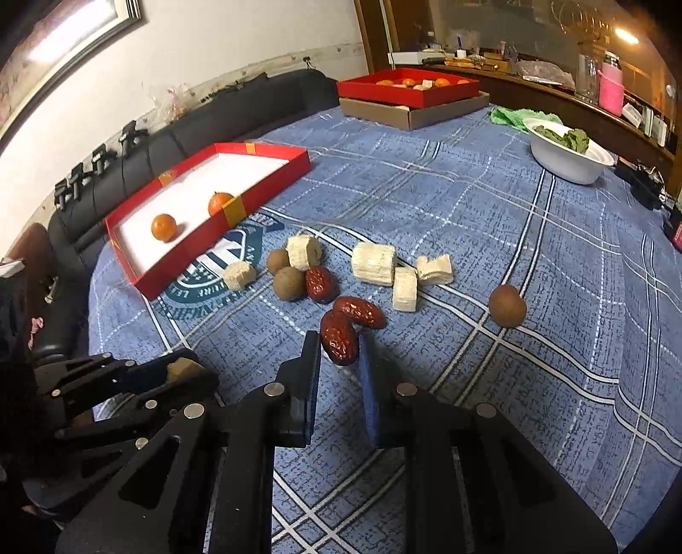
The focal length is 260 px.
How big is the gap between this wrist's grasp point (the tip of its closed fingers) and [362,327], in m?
0.032

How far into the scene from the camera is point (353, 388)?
0.132 meters

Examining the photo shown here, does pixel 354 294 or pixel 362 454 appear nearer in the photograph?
pixel 362 454

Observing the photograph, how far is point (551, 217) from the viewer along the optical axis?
0.188 meters

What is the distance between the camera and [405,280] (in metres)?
0.149

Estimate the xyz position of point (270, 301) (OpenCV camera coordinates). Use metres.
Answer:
(-0.049, 0.017, 0.184)

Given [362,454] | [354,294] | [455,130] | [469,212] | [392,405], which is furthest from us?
[455,130]

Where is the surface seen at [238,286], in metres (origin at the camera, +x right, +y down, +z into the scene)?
(-0.077, 0.007, 0.194)

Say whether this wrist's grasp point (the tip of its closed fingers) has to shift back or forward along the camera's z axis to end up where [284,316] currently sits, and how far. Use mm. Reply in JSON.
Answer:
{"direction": "forward", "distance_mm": 43}

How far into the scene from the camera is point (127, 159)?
84.5 centimetres

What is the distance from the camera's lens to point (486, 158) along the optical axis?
271mm

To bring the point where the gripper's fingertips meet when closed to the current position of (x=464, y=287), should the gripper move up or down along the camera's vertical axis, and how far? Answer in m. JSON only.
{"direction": "up", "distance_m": 0.030}

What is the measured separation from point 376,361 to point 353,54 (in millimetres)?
1763

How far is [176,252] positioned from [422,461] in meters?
0.254

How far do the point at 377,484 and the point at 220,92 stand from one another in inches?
60.19

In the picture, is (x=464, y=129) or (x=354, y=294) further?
(x=464, y=129)

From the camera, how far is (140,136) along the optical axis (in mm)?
896

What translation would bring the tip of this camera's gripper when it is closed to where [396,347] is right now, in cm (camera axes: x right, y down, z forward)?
(3.2, 0.3, 1.4)

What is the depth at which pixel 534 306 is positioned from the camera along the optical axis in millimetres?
137

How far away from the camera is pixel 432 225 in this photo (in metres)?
0.206

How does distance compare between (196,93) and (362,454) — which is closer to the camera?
(362,454)

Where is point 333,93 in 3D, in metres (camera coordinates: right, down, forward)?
(-0.023, -0.948, 1.102)

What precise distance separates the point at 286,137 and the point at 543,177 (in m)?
0.430

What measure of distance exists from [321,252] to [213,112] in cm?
119.6

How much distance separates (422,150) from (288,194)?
186mm

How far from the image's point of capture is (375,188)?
0.860 feet

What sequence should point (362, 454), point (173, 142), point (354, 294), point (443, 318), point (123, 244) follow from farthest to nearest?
1. point (173, 142)
2. point (123, 244)
3. point (354, 294)
4. point (443, 318)
5. point (362, 454)
